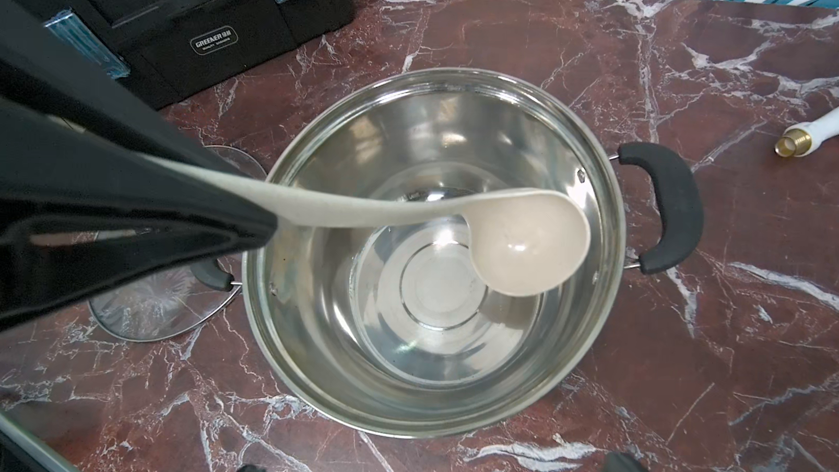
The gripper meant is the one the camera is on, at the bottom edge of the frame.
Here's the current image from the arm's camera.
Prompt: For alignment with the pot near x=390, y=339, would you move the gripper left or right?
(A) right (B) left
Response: (B) left

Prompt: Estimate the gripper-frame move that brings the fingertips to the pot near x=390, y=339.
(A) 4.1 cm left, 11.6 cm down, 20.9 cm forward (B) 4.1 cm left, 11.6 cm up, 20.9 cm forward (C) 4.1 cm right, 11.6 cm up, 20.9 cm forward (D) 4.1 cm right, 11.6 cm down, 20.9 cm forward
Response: (A) 4.1 cm left, 11.6 cm down, 20.9 cm forward

